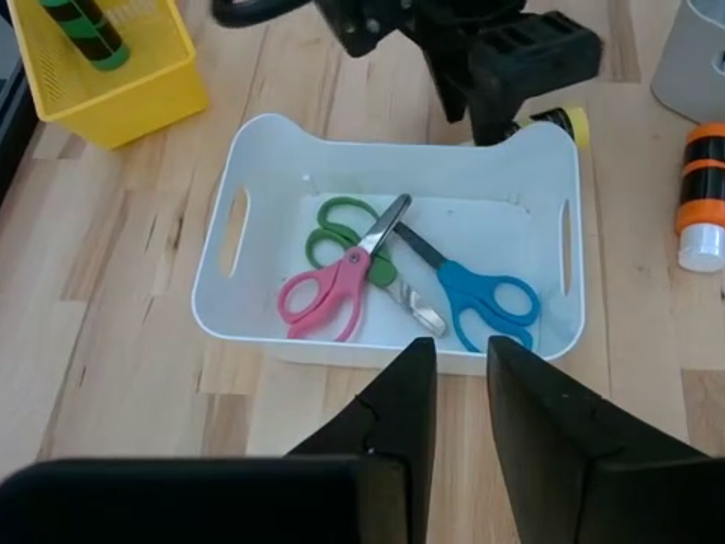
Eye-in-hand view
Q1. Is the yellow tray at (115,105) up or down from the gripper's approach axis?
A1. In the end effector's frame, the vertical direction toward the yellow tray at (115,105) is up.

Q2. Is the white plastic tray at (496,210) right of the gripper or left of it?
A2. The answer is right.

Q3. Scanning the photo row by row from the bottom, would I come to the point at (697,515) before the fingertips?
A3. Yes.

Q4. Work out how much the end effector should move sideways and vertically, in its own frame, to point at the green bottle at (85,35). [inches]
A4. You'd move 11.0 in to the left and 4.1 in up.

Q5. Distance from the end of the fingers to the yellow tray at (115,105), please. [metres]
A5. Roughly 0.356 m.

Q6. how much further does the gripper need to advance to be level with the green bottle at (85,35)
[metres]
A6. Looks like 0.329 m.

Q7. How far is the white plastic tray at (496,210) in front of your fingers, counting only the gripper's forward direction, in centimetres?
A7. 24.2 cm or so.

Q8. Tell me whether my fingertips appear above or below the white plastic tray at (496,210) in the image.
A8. In the image, the fingertips are below the white plastic tray at (496,210).

